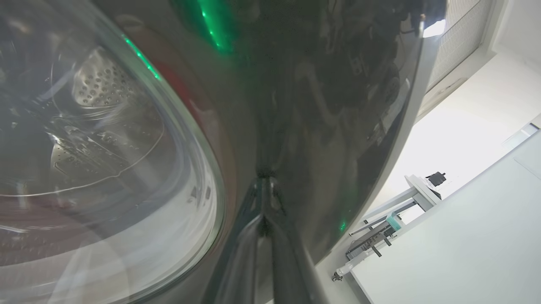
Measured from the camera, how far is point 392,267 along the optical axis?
46.07 inches

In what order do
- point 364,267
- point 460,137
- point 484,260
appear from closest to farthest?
1. point 484,260
2. point 364,267
3. point 460,137

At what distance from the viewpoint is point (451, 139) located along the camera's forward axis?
1.98 meters

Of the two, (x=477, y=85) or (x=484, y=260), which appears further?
(x=477, y=85)

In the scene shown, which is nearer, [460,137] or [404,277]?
[404,277]

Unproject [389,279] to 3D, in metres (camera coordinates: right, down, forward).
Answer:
(0.691, 0.688, 1.169)

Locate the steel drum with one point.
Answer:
(97,84)

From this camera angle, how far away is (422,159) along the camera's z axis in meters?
2.12

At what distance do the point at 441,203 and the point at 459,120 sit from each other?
1.44 meters

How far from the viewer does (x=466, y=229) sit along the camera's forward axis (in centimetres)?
99.4

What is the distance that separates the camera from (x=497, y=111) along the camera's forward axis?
1.76m

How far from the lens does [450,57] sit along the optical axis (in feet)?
6.28

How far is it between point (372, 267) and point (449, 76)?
7.362 ft

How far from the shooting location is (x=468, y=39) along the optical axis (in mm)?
1816

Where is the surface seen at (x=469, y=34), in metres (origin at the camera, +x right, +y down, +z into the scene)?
(1.818, -1.176, 1.761)

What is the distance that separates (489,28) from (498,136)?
1059 millimetres

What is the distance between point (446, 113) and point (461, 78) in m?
0.41

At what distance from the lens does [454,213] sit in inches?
41.16
